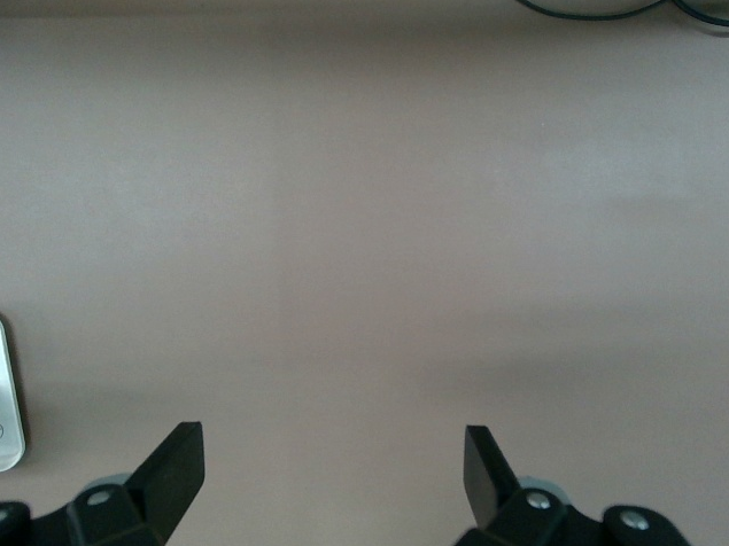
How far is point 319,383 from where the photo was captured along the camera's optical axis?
599mm

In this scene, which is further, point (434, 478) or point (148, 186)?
point (434, 478)

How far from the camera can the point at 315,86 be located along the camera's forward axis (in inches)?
22.21

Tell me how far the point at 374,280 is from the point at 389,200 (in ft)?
0.351

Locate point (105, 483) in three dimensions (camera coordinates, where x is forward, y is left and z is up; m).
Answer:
(0.115, 0.068, -0.055)

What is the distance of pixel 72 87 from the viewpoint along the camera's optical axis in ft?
1.824

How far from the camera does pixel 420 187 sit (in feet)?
1.901

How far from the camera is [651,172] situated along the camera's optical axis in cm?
58.6

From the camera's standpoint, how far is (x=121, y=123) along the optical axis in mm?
561

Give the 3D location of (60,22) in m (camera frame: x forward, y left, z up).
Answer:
(0.549, 0.376, 0.310)

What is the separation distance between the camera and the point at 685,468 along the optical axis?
2.056 ft

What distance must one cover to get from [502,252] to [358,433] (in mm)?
313

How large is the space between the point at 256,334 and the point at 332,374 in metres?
0.114

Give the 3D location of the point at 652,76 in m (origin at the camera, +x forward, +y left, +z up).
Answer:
(0.575, -0.378, 0.259)

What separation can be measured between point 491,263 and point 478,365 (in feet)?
0.461

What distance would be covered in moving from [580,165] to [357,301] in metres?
0.345

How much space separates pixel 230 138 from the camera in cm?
56.7

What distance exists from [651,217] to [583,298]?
142mm

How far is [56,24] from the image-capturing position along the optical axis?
0.549m

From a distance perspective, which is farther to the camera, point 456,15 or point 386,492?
point 386,492

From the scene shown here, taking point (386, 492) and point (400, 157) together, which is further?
point (386, 492)
